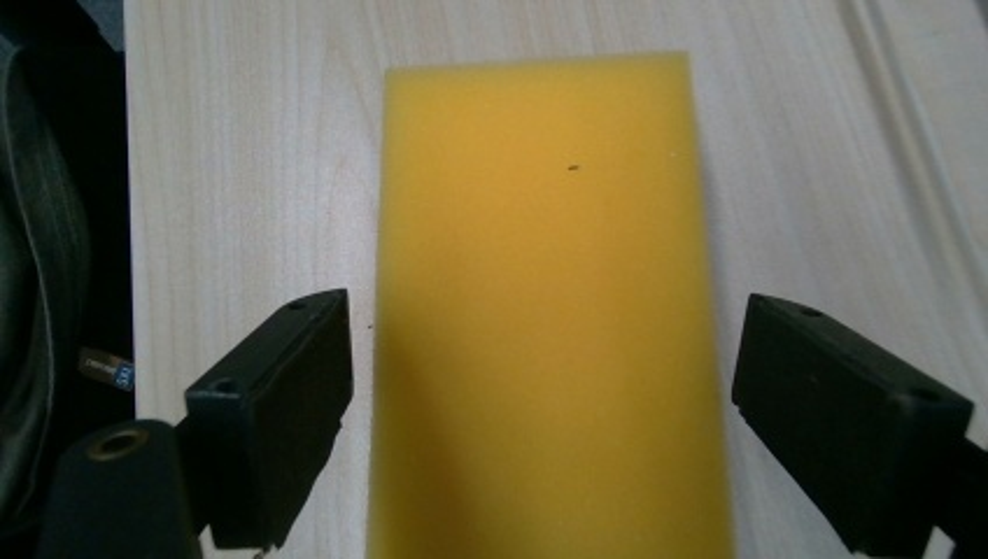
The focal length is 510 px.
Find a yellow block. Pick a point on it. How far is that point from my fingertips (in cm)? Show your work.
Where the fingertips would meet: at (533, 308), depth: about 11.2 cm
Yellow block: at (546, 455), depth: about 8.1 cm
Ahead = object depth - fingertip depth = 8.1 - 11.2 = -3.1 cm
Right of the fingertips: about 0.0 cm
Down from the fingertips: about 2.2 cm
Straight-line distance = sqrt(ahead^2 + right^2 + down^2) = sqrt((-3.1)^2 + 0.0^2 + 2.2^2) = 3.8 cm
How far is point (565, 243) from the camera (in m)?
0.094
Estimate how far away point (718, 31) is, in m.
0.147
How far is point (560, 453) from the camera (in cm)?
8.0
